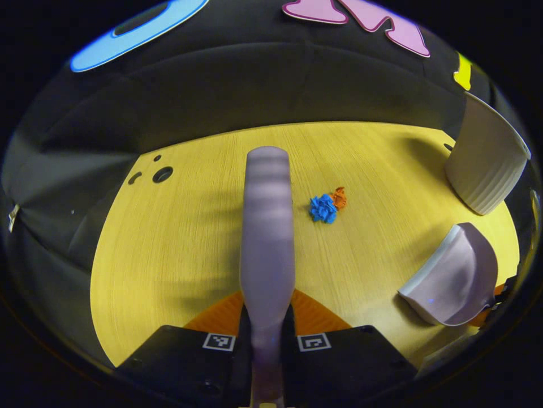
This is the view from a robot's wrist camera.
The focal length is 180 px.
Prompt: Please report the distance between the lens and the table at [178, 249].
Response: 228 mm

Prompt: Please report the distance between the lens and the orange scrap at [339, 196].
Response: 250 mm

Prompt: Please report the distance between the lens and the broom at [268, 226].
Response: 113 mm

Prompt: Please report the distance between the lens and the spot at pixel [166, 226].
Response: 255 mm

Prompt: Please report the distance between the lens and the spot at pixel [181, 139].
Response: 395 mm

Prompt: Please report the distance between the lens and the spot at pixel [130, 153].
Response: 380 mm

